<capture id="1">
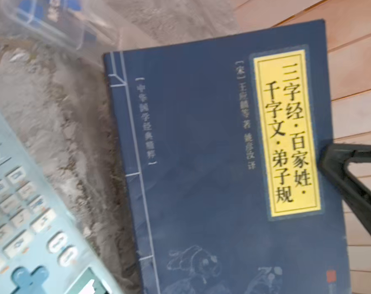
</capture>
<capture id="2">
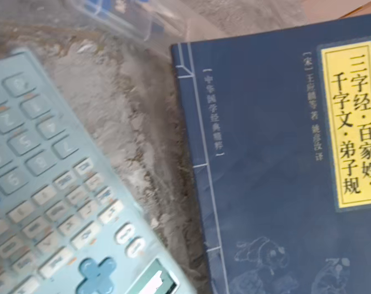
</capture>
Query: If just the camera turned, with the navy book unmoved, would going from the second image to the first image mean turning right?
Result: yes
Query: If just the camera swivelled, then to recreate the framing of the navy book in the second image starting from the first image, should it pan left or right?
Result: left
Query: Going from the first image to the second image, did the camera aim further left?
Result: yes
